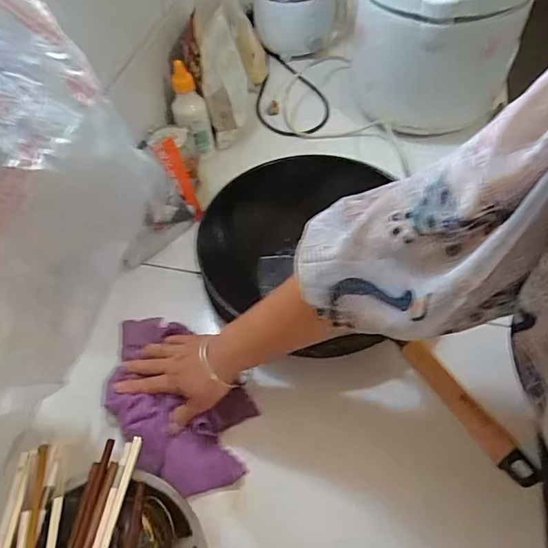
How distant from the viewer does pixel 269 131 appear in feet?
2.721

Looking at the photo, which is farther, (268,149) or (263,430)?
(268,149)

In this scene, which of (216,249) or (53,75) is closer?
(53,75)

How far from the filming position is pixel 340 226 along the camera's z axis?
17.84 inches

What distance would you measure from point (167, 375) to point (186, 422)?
5.9cm

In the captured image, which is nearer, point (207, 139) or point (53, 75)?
point (53, 75)

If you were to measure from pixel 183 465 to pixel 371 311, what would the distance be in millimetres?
288

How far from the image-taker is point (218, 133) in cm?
79.1

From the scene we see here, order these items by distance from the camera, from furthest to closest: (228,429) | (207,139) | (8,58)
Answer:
1. (207,139)
2. (228,429)
3. (8,58)

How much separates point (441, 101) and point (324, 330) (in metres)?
0.508

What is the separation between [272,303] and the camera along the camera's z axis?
0.465m

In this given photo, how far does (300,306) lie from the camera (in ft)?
1.466

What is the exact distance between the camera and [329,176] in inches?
26.82

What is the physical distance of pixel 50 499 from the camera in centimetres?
44.1

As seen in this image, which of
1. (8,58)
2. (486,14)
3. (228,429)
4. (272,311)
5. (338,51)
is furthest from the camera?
(338,51)

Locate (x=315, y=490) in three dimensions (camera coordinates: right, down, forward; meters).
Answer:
(0.048, 0.248, 0.533)

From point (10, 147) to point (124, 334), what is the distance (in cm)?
41.5

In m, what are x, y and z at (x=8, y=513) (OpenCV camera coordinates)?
(-0.252, 0.227, 0.441)

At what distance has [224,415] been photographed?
1.782ft

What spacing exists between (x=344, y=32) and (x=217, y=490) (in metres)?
0.950

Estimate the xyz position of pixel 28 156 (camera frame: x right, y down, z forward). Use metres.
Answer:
(-0.132, -0.063, 0.247)

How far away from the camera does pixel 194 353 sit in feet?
1.822

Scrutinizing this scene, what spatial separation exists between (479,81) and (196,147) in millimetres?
476
